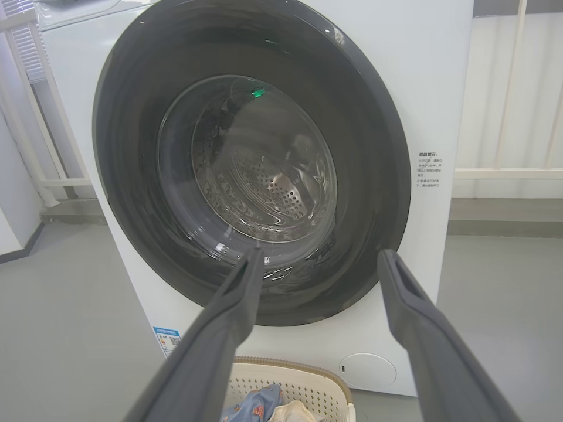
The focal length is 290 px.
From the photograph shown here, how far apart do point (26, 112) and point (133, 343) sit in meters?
1.39

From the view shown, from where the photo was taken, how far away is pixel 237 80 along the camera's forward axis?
36.1 cm

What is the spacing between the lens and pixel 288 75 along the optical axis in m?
0.32

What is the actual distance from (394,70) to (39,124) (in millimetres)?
1763

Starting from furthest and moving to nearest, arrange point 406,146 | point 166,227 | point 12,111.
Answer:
point 12,111 > point 166,227 > point 406,146

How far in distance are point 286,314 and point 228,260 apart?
0.13 metres

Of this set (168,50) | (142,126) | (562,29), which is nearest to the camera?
(168,50)

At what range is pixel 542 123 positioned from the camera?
918mm

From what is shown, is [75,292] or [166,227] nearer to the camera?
[166,227]

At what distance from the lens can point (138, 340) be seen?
2.512ft

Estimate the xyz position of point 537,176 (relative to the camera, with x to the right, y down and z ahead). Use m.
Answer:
(0.923, -0.127, 0.943)

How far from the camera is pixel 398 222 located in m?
0.33

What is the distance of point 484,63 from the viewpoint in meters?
0.91

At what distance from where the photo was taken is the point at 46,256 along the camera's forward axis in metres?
1.31

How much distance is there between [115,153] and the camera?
0.44 m

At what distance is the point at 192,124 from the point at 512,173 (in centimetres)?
109.9

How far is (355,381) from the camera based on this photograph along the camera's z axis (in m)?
0.52

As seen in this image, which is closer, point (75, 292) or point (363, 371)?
point (363, 371)

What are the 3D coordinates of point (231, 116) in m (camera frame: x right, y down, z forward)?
(-0.069, -0.133, 0.412)

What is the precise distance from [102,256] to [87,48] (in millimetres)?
1018

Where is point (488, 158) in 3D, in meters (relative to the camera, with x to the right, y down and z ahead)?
(0.789, -0.201, 1.024)

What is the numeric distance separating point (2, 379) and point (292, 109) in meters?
0.91

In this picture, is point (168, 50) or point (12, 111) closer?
point (168, 50)
